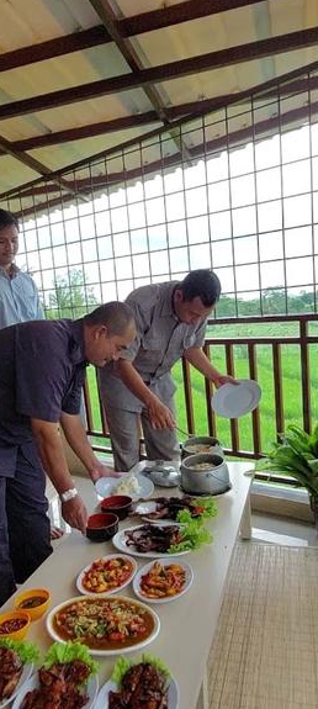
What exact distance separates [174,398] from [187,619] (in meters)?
1.64

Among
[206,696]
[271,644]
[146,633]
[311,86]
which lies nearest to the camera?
[146,633]

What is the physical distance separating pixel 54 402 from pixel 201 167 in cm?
208

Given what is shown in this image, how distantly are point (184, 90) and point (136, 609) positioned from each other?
2686mm

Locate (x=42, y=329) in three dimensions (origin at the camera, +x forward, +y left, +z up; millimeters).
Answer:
(1439, 372, 75)

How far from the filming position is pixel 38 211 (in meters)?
3.78

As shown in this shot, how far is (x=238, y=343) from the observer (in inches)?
112

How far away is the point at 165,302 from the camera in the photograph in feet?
7.47

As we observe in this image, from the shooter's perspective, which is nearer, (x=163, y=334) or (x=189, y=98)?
(x=163, y=334)

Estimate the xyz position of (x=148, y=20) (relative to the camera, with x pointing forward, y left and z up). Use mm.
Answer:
(2032, 47, 1426)

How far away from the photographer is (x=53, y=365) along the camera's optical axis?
4.59 feet

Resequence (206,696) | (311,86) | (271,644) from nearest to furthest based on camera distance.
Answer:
(206,696) → (271,644) → (311,86)

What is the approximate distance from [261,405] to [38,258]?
2174 millimetres

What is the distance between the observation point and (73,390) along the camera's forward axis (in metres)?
1.68

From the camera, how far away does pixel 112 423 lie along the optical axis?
2505mm

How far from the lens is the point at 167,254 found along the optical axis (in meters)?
3.13

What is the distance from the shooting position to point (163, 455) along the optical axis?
2.58 metres

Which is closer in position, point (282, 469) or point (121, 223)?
point (282, 469)

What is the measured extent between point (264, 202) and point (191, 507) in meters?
1.86

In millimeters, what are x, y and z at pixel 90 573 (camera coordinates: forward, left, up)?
(1258, 197, -633)

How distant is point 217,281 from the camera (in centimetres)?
202

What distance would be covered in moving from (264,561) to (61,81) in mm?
2663
